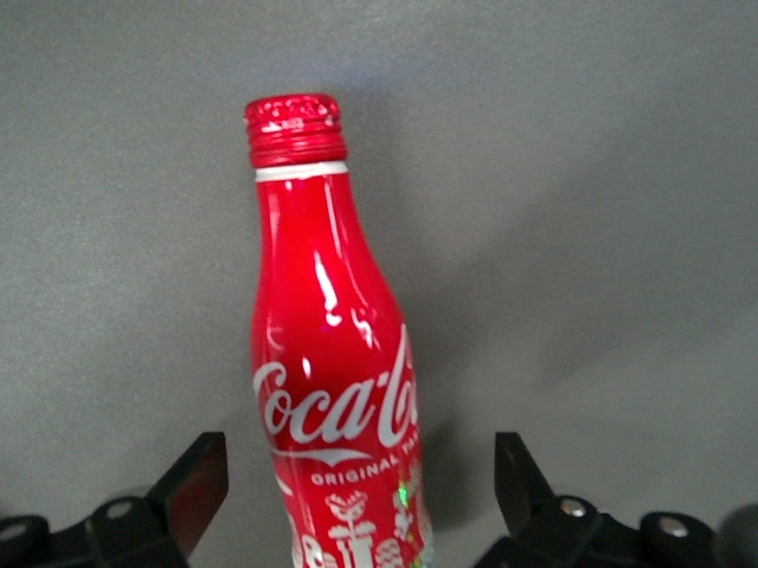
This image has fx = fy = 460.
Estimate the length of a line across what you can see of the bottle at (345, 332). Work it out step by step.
Real span ≈ 4.6 cm
Endpoints: (251, 342), (404, 326)
Span in pixels = sqrt((404 - 251)^2 + (342 - 326)^2) = 154 px
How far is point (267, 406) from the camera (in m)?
0.132
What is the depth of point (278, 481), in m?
0.144
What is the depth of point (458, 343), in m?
0.183
